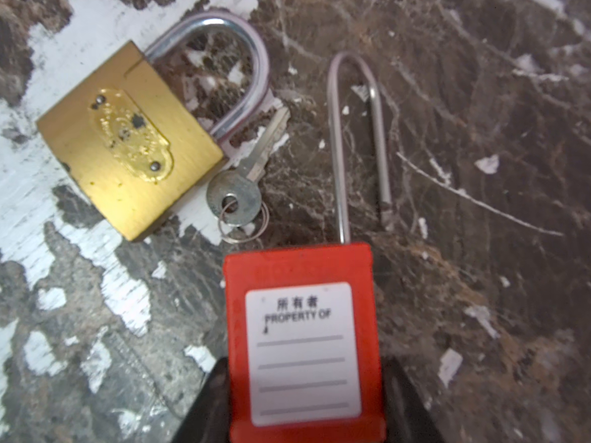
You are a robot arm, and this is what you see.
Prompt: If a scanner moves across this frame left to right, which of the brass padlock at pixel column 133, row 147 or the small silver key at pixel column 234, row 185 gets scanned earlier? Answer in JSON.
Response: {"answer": "the brass padlock"}

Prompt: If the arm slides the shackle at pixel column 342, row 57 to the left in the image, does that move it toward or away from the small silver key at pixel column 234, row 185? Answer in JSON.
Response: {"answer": "toward"}

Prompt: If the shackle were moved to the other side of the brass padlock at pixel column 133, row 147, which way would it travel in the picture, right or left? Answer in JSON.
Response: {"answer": "left"}

